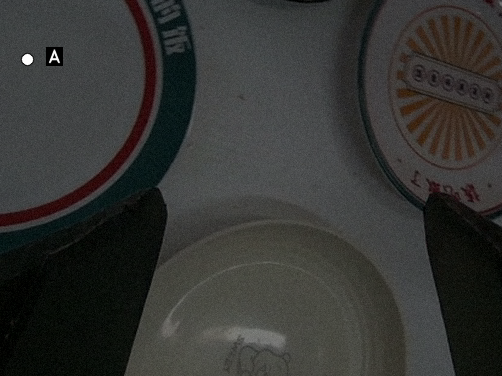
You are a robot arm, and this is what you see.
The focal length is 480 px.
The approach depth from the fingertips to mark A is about 104mm.
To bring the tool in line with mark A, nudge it left.
